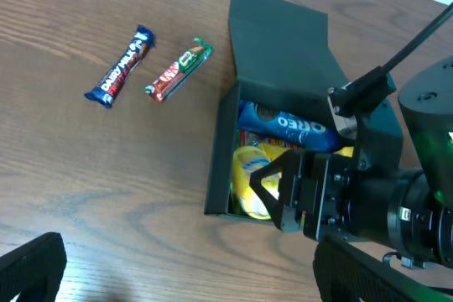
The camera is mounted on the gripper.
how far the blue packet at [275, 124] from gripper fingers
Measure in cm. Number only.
33.8

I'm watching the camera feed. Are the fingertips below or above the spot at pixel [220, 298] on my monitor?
above

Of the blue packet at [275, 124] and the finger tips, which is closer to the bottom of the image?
the finger tips

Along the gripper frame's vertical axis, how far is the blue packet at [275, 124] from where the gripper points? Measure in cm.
down: 6.8

